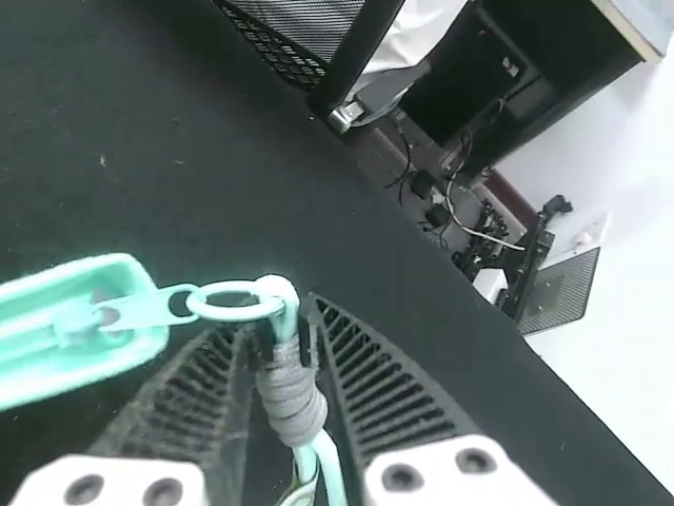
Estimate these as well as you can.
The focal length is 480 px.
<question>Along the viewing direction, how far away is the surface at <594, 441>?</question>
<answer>44.3 cm</answer>
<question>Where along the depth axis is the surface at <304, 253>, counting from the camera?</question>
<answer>38.2 cm</answer>
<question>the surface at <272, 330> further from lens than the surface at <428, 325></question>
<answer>No</answer>
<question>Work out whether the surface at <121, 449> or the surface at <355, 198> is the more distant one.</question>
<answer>The surface at <355, 198></answer>
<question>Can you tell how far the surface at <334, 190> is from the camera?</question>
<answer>42.4 cm</answer>
